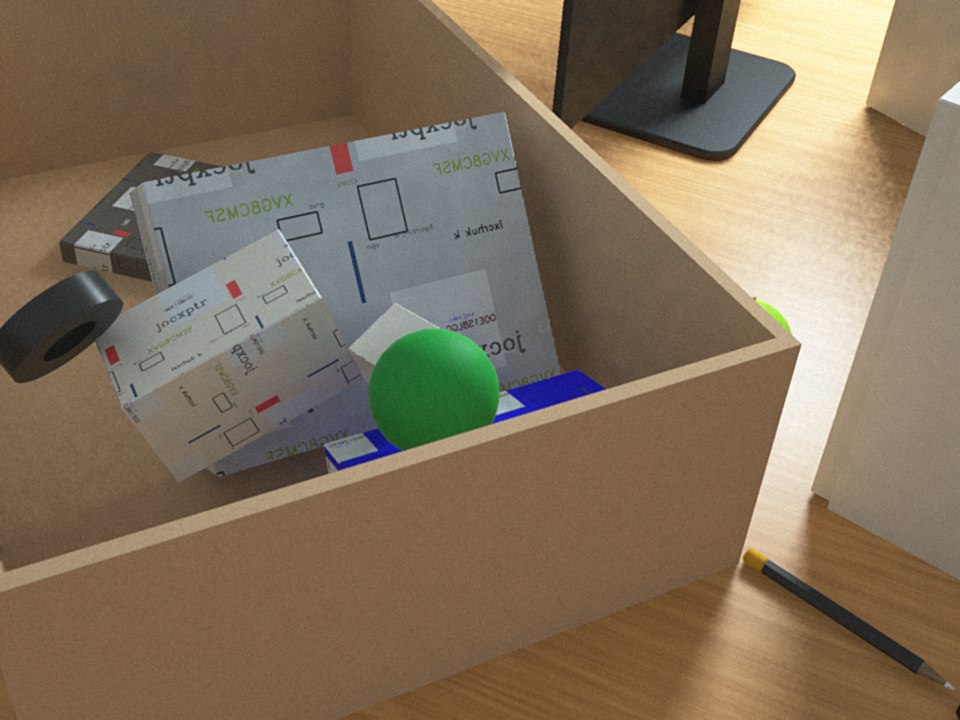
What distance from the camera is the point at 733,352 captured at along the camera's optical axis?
60.6 cm

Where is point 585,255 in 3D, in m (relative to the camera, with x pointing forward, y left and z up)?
(0.779, -0.068, 0.067)

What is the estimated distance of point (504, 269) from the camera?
773 millimetres

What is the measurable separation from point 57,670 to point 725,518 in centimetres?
36.5

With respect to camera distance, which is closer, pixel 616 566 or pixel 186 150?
pixel 616 566

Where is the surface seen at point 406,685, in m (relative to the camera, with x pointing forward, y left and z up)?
(0.638, 0.039, -0.172)

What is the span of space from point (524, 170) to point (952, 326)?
30.8 centimetres

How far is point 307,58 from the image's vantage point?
1.06m

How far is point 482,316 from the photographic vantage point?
2.519 ft

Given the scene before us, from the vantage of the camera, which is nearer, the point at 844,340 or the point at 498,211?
the point at 498,211

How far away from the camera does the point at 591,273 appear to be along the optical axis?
0.78 m

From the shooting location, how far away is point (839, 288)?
948 millimetres

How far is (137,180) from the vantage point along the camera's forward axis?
3.196 feet

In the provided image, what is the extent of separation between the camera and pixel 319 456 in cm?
77.0

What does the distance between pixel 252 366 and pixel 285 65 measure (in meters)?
0.49

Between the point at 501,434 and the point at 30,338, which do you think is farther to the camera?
the point at 30,338

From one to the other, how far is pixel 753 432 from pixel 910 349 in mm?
105
